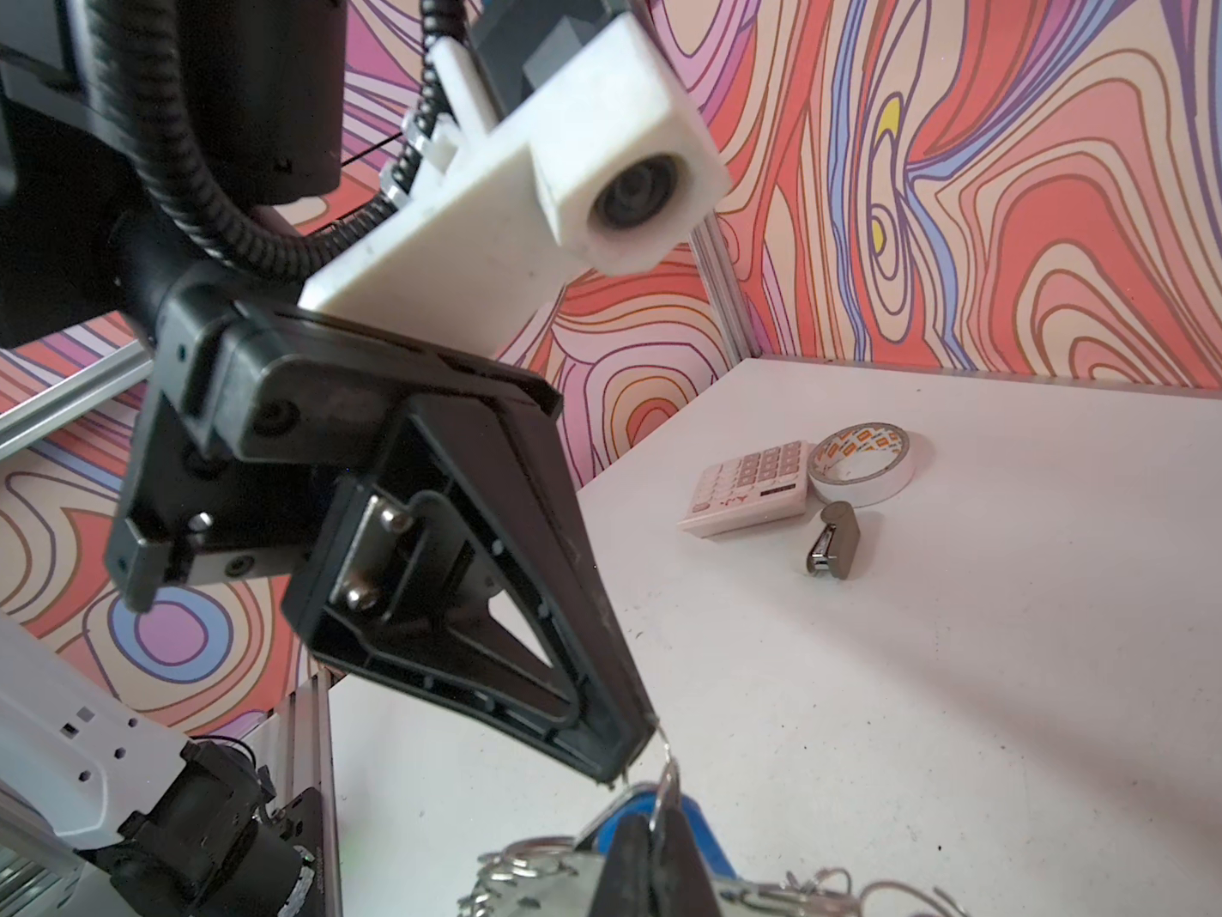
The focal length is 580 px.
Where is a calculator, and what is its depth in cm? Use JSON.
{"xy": [753, 488], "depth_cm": 55.8}
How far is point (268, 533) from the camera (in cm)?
13.5
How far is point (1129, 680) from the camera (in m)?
0.308
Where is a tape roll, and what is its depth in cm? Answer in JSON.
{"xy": [861, 466], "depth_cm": 51.5}
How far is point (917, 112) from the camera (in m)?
0.527
